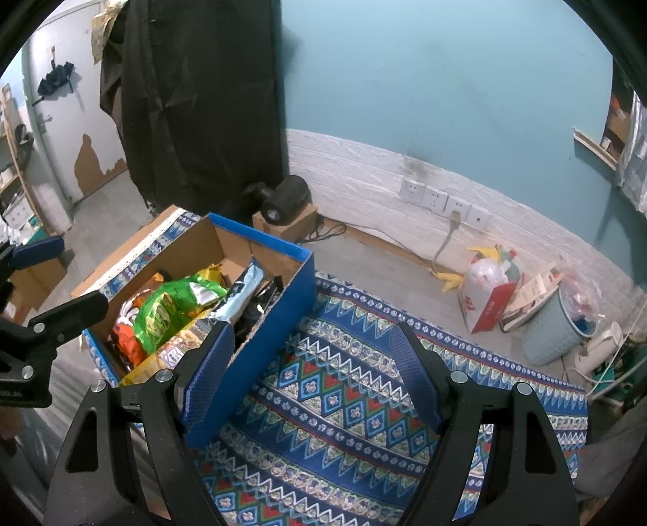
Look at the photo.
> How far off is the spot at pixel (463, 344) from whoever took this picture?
33.0 cm
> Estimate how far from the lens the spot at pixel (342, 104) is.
72.7 cm
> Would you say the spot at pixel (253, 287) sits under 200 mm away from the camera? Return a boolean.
False
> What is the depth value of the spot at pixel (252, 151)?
83.2 cm
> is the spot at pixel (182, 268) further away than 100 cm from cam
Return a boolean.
False
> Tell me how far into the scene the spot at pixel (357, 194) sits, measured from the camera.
93.8 cm
